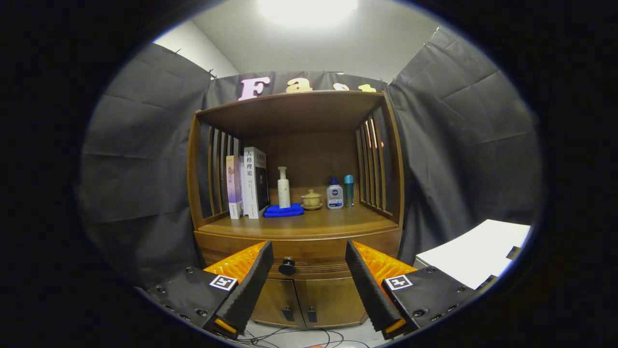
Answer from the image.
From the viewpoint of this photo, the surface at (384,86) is 1463 millimetres away.
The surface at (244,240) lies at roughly 324 millimetres from the camera.
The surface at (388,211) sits 424 millimetres from the camera.
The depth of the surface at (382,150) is 417 millimetres.
